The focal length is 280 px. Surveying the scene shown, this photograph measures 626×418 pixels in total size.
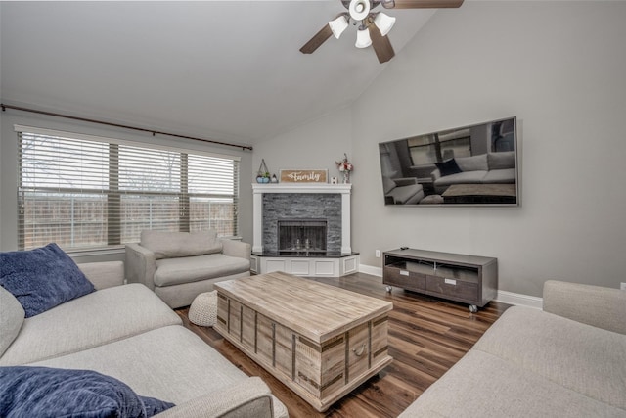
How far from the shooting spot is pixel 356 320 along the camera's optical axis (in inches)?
62.4

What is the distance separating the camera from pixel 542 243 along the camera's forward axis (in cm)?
283

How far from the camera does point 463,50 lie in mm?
3354

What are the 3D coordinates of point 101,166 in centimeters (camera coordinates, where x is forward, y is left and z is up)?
(347, 261, 52)

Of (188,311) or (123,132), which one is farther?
(123,132)

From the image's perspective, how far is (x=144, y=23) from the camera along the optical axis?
2367 millimetres

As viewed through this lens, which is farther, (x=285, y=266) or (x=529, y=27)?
(x=285, y=266)

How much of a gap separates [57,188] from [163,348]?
2.97m

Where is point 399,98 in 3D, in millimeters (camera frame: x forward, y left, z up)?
(3971, -1218, 1555)

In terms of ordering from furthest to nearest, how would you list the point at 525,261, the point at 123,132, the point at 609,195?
the point at 123,132 → the point at 525,261 → the point at 609,195

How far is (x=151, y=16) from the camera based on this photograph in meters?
2.32

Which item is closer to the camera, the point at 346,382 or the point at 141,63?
the point at 346,382

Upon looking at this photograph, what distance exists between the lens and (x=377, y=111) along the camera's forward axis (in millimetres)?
4238

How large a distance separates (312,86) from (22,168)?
342 centimetres

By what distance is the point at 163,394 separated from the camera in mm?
980

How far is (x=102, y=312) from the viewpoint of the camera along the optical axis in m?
1.72

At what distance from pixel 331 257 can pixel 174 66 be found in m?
3.03

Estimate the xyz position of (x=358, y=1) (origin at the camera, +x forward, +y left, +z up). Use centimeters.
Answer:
(217, -35, 160)

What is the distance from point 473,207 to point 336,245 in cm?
205

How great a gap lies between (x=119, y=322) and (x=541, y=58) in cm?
418

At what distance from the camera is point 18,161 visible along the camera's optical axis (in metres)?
2.94

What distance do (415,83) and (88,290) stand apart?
416 centimetres

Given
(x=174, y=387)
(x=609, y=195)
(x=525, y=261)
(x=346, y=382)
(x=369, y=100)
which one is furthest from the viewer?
(x=369, y=100)
